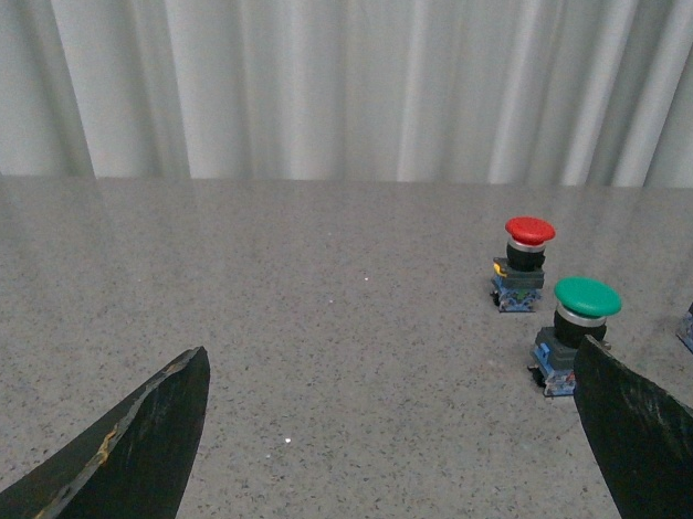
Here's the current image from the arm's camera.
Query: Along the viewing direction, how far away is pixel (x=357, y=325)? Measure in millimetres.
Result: About 364 mm.
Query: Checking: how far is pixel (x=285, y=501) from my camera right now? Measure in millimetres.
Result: Close to 229 mm.
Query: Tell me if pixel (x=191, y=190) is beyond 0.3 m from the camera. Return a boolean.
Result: true
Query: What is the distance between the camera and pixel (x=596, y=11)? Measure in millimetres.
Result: Its depth is about 589 mm.
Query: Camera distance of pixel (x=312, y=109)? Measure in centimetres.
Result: It's roughly 63.8 cm from the lens.
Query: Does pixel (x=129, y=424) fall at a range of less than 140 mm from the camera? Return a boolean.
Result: true
